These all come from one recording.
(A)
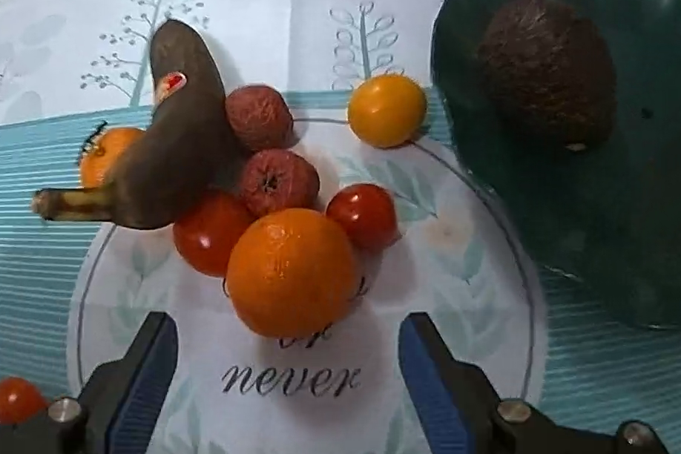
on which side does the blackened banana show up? left
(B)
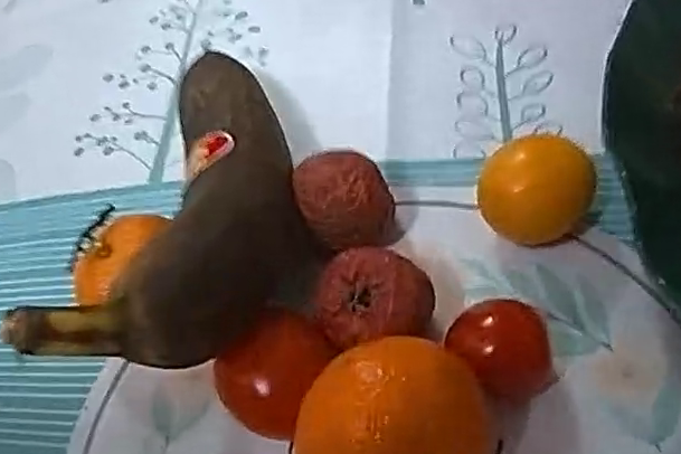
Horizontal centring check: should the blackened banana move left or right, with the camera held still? right
